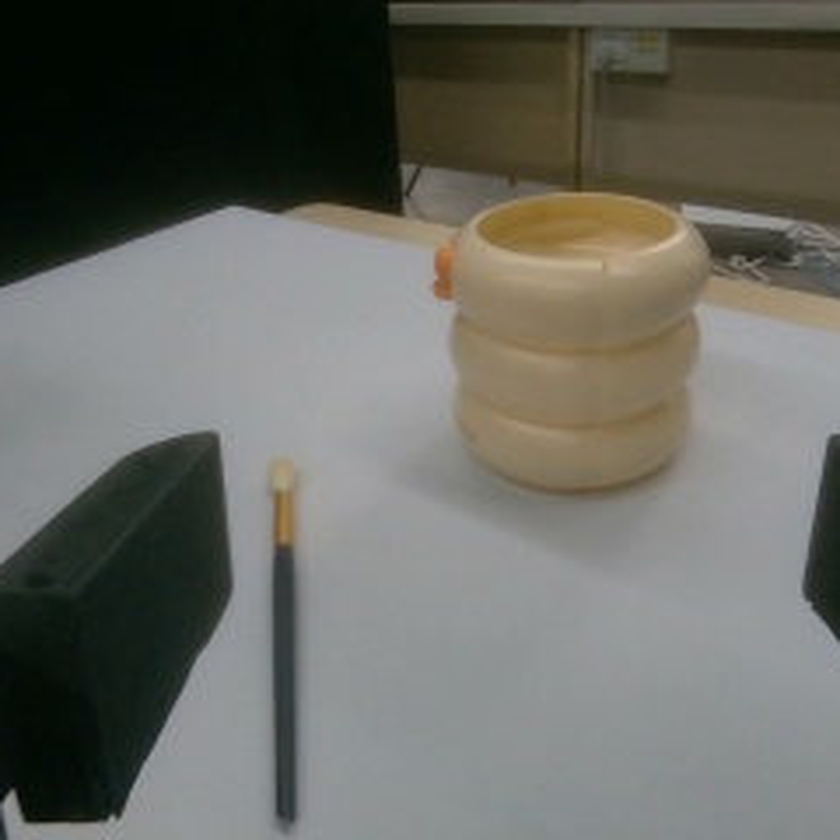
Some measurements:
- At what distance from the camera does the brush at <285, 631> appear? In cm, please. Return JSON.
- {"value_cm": 25.8}
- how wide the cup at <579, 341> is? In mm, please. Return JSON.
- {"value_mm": 95}
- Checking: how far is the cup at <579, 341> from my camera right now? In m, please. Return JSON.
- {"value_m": 0.270}
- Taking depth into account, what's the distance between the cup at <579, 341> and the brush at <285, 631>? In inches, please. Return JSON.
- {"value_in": 5.6}
